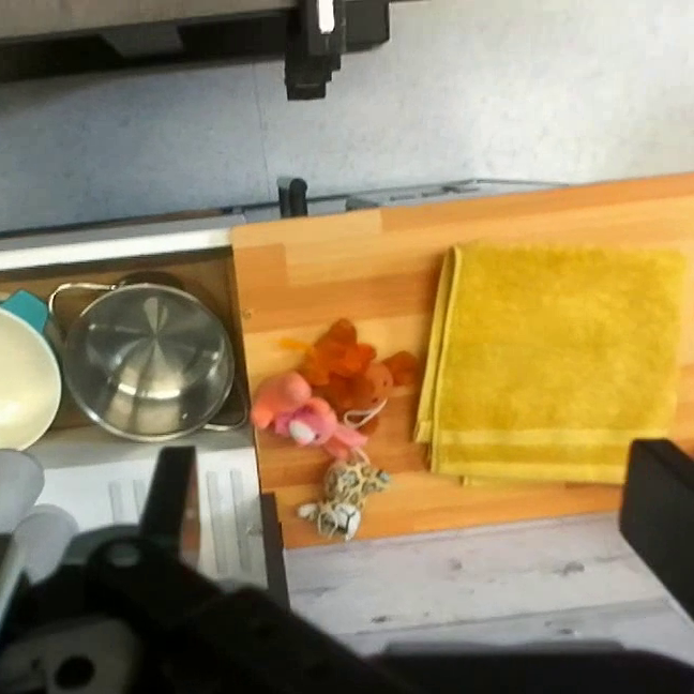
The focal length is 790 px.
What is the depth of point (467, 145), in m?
1.111
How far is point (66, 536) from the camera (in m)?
0.575
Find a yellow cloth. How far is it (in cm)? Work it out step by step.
Pixel: (555, 335)
Edge pixels: (426, 361), (678, 369)
Size in the image = √((678 − 426)² + (369 − 361)²) = 252 px
Physical size ≈ 18.8 cm
Distance from the camera = focal length × physical size / size in the image = 790 × 18.8 / 252 = 58.9 cm
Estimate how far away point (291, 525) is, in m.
0.598
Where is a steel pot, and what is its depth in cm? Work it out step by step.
Pixel: (145, 346)
Edge pixels: (136, 281), (155, 440)
Size in the image = √((155 − 136)² + (440 − 281)²) = 160 px
Physical size ≈ 12.8 cm
Distance from the camera = focal length × physical size / size in the image = 790 × 12.8 / 160 = 63.2 cm
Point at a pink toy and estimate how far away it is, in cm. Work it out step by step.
Pixel: (292, 410)
Edge pixels: (261, 385), (339, 459)
Size in the image = √((339 − 261)² + (459 − 385)²) = 108 px
Physical size ≈ 7.7 cm
Distance from the camera = focal length × physical size / size in the image = 790 × 7.7 / 108 = 56.3 cm
